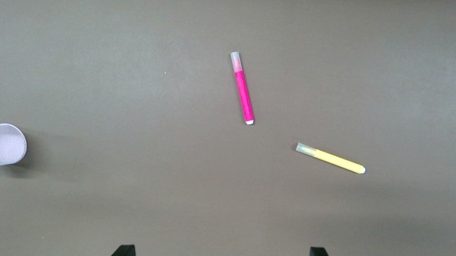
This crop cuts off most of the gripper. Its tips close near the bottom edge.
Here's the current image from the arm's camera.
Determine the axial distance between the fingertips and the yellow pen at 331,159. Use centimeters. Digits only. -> 38
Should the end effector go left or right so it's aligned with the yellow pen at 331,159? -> right
